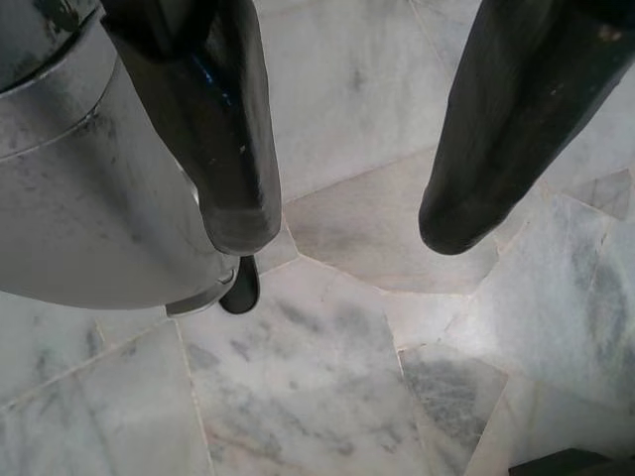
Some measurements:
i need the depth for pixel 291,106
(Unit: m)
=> 0.628 metres
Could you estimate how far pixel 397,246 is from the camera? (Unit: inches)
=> 24.7 inches
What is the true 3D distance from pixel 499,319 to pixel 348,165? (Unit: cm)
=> 35.3 centimetres
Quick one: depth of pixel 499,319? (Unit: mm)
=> 637 millimetres
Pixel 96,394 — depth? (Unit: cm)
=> 55.7 centimetres
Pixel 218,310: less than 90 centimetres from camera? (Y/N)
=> Y
